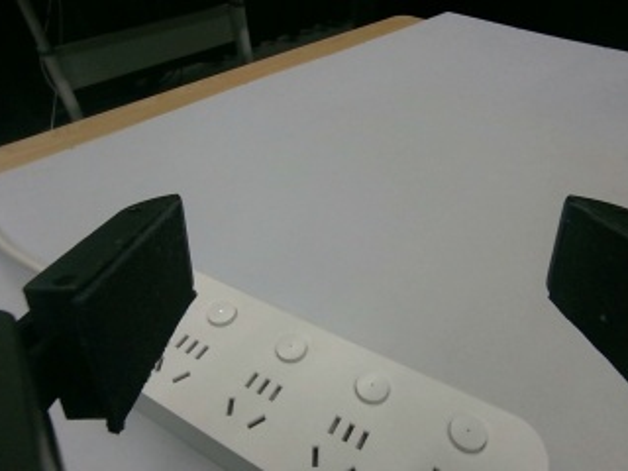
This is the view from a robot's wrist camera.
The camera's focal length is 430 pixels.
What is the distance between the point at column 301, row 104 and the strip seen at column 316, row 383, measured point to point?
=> roughly 35.8 centimeters
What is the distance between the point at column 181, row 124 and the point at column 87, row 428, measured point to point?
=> roughly 31.9 centimeters
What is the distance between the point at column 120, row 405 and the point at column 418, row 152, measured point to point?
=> roughly 35.7 centimeters
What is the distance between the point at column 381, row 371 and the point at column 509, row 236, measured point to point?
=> roughly 16.2 centimeters
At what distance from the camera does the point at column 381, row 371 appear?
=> roughly 19.1 centimeters
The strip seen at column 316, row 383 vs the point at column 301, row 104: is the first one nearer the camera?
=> yes
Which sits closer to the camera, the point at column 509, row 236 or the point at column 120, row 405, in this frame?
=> the point at column 120, row 405
